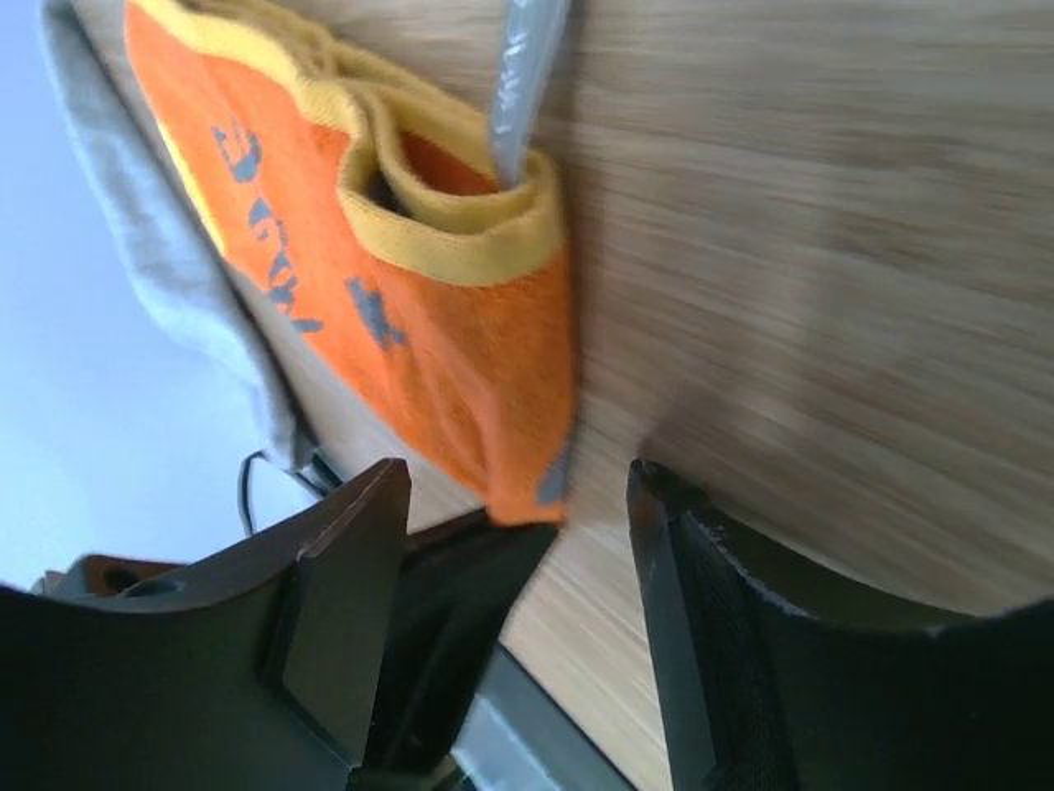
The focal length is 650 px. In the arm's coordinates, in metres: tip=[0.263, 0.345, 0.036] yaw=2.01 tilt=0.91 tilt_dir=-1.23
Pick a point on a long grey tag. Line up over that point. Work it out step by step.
Long grey tag: at (506, 122)
Spot straight below the gripper: (564, 443)
Offset right in the picture ~ -0.018 m
Offset up in the picture ~ 0.072 m
Picture right, in the arm's axes = (cos(yaw), sin(yaw)) = (cos(2.01), sin(2.01)) = (-0.425, 0.905)
Picture up, in the arm's axes = (-sin(yaw), cos(yaw)) = (-0.905, -0.425)
Move = offset right * picture right + offset up * picture up = -0.018 * (-0.425, 0.905) + 0.072 * (-0.905, -0.425) = (-0.058, -0.047) m
Target = tip + move = (0.263, 0.345) + (-0.058, -0.047) = (0.205, 0.298) m
Distance to move = sqrt((-0.058)**2 + (-0.047)**2) = 0.075 m
Already lined up (within 0.02 m)? 0.075 >= 0.02, so no
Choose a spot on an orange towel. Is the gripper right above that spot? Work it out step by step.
Orange towel: at (323, 124)
Spot straight below the gripper: (564, 443)
Offset right in the picture ~ -0.076 m
Offset up in the picture ~ 0.055 m
Picture right, in the arm's axes = (cos(yaw), sin(yaw)) = (cos(2.01), sin(2.01)) = (-0.425, 0.905)
Picture up, in the arm's axes = (-sin(yaw), cos(yaw)) = (-0.905, -0.425)
Move = offset right * picture right + offset up * picture up = -0.076 * (-0.425, 0.905) + 0.055 * (-0.905, -0.425) = (-0.017, -0.092) m
Target = tip + move = (0.263, 0.345) + (-0.017, -0.092) = (0.246, 0.253) m
Distance to move = sqrt((-0.017)**2 + (-0.092)**2) = 0.094 m
Lined up (within 0.02 m)? 0.094 >= 0.02, so no
